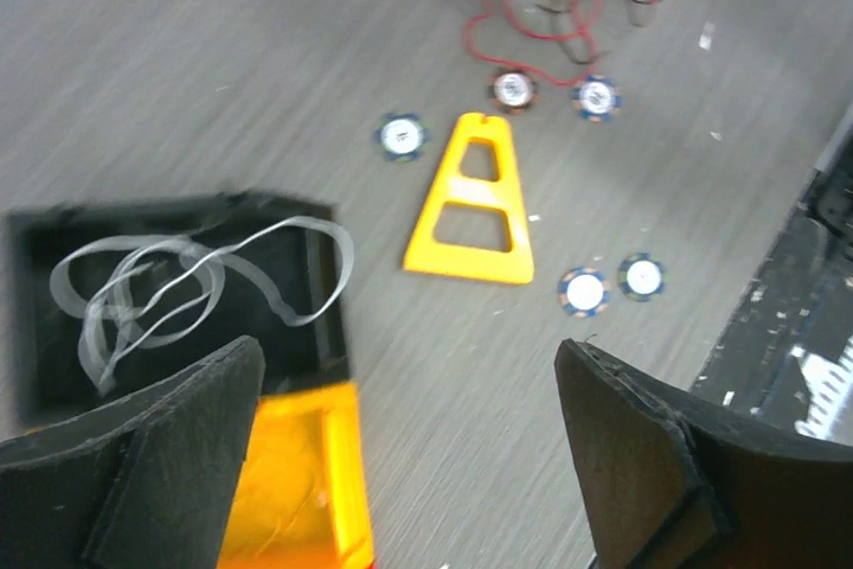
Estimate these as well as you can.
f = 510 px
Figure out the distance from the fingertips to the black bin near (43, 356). 249 millimetres
